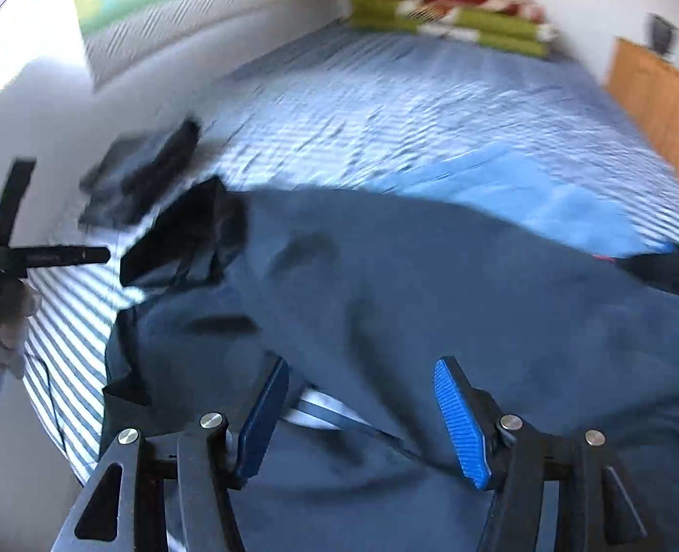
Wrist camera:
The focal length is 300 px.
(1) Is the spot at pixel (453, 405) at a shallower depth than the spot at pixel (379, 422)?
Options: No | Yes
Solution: Yes
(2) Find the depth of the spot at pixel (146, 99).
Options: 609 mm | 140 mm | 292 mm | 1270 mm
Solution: 609 mm
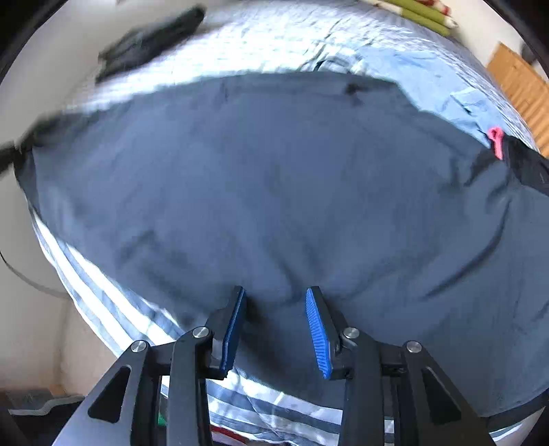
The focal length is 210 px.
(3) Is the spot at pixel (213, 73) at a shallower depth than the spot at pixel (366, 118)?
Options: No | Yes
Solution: No
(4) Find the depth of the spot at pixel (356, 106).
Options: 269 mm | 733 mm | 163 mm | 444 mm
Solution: 163 mm
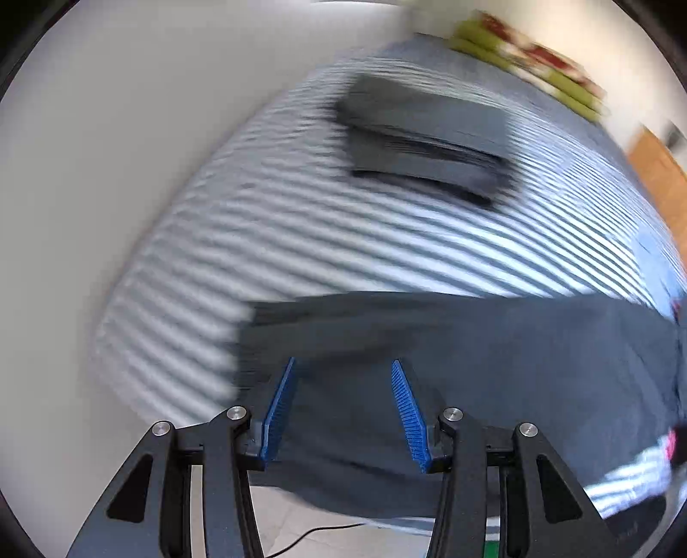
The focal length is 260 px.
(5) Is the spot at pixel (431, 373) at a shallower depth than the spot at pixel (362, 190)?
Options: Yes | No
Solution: Yes
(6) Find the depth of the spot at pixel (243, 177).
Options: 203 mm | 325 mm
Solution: 325 mm
